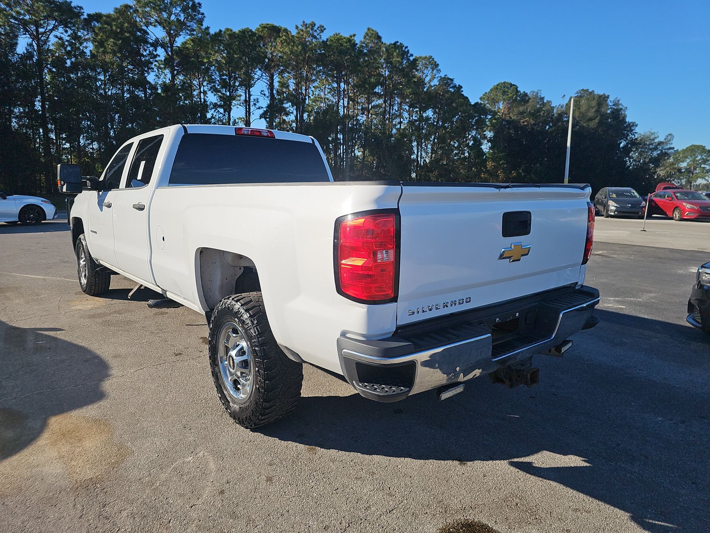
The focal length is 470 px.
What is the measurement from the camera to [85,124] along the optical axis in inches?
1351

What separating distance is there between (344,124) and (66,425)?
147 feet

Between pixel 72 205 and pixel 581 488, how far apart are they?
7.58 meters

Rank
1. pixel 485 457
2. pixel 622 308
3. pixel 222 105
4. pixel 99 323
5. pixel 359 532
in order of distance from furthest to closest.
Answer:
pixel 222 105 → pixel 622 308 → pixel 99 323 → pixel 485 457 → pixel 359 532

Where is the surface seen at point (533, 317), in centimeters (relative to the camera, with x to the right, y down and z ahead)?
(122, 35, 322)

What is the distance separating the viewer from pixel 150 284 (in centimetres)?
455

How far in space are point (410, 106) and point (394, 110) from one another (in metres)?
1.82

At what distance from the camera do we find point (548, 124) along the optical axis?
5057 centimetres

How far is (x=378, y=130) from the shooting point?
46.0 meters

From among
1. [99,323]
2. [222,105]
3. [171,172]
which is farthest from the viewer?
[222,105]

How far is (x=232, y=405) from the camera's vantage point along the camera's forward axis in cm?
318

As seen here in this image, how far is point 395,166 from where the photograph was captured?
47.1 metres

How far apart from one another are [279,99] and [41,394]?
43.8 metres

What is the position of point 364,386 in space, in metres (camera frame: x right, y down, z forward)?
(0.05, 0.60, 2.33)

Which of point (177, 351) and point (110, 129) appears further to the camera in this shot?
point (110, 129)

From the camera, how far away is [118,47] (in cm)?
3484

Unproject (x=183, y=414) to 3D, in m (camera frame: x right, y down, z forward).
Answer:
(-1.21, 1.04, 3.32)

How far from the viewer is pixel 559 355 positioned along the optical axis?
3.37 meters

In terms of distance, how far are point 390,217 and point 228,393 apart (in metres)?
1.81

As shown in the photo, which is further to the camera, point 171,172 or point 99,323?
point 99,323

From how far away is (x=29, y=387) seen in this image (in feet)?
12.1

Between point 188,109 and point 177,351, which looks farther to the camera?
point 188,109

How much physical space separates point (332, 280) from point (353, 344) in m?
0.34
